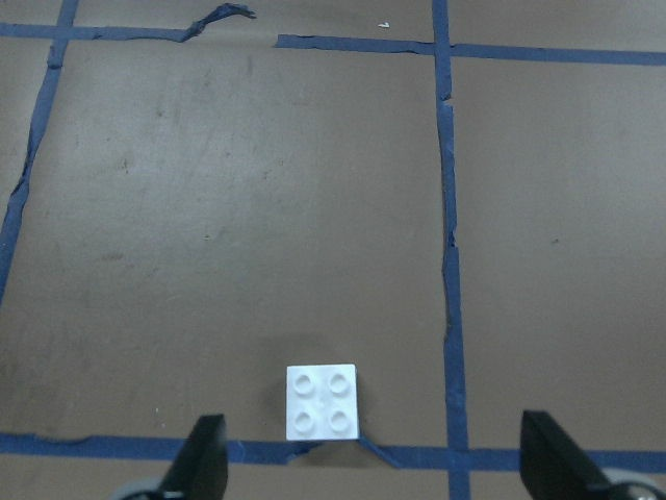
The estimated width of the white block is 3.1 cm.
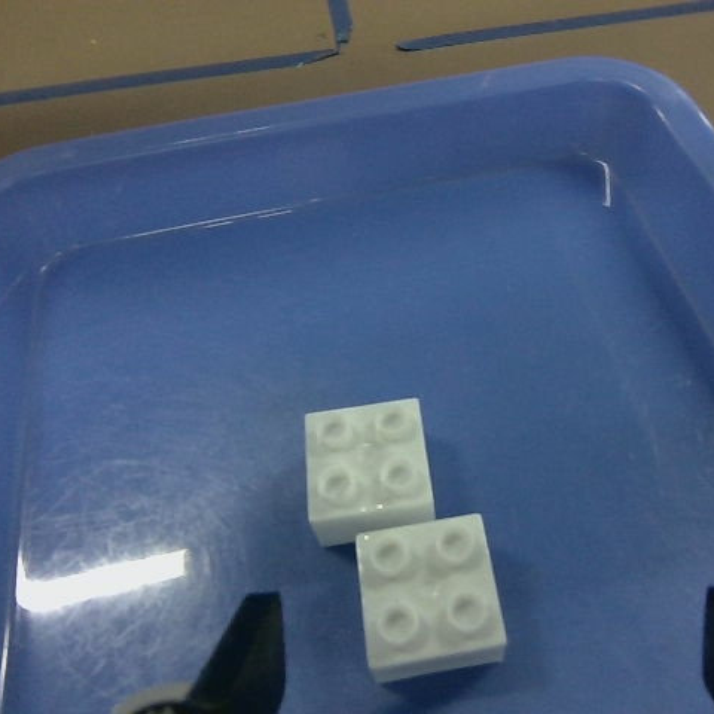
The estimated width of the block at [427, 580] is 3.2 cm.
